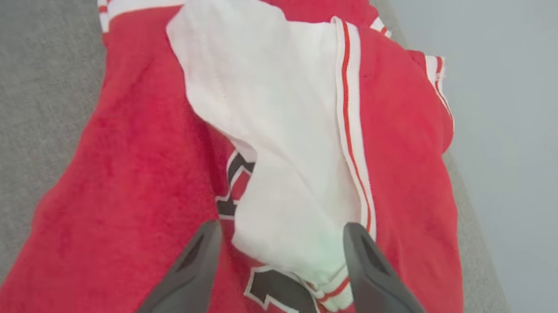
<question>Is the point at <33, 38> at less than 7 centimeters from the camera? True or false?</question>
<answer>False.</answer>
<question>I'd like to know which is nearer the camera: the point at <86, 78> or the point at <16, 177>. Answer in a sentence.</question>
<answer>In the depth comparison of the point at <86, 78> and the point at <16, 177>, the closer one is the point at <16, 177>.</answer>
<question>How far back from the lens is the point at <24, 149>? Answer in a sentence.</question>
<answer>From the viewpoint of this photo, the point at <24, 149> is 15.2 centimeters away.</answer>
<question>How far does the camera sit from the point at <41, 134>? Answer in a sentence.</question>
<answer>The distance from the camera to the point at <41, 134> is 15.6 centimeters.</answer>
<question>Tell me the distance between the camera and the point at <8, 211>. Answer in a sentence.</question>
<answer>In this image, the depth of the point at <8, 211> is roughly 14.2 centimeters.</answer>
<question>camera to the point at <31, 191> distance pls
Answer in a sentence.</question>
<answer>From the viewpoint of this photo, the point at <31, 191> is 14.7 centimeters away.</answer>
